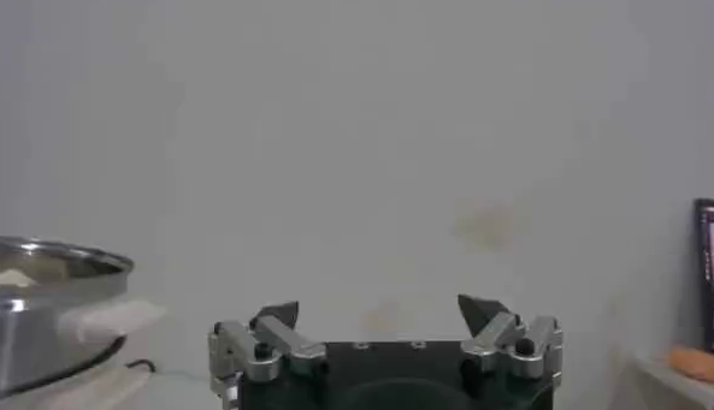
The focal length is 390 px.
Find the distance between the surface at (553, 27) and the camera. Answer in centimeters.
64.5 cm.
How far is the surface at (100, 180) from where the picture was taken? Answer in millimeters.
686 mm.
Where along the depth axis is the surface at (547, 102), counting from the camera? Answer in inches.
25.1 in.
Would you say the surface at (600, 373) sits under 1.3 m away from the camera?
Yes.
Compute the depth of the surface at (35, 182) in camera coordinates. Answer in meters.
0.698 m.
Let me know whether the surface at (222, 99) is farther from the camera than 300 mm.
Yes.
